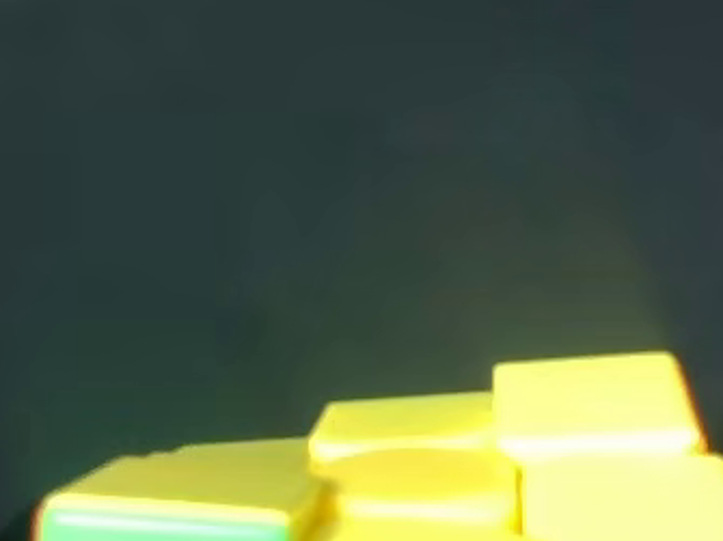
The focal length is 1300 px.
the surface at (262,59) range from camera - 7.1 in
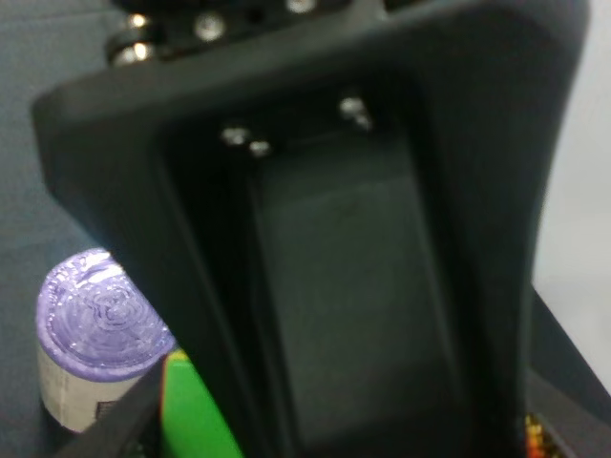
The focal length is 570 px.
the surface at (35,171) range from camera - 16.1 in
